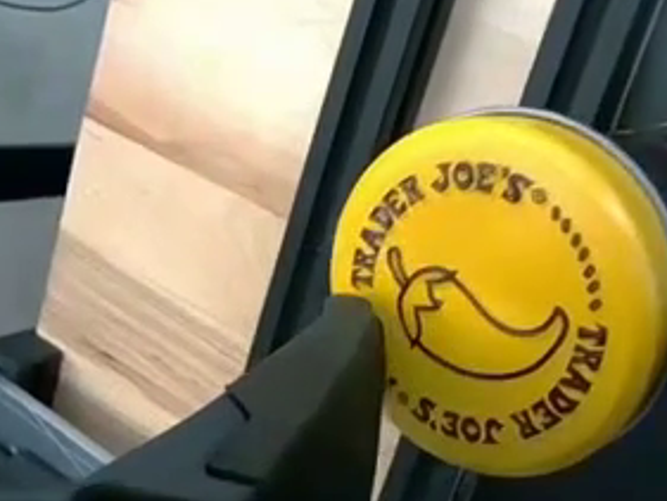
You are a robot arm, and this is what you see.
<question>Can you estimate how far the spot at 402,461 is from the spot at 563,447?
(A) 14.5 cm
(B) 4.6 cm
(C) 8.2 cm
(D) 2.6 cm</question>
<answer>A</answer>
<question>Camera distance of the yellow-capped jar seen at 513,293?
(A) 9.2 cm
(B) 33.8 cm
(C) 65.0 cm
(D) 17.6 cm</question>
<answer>A</answer>
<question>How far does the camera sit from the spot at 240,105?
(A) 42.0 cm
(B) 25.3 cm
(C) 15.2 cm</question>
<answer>B</answer>
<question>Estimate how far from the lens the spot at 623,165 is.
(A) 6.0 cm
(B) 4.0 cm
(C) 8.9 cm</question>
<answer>C</answer>
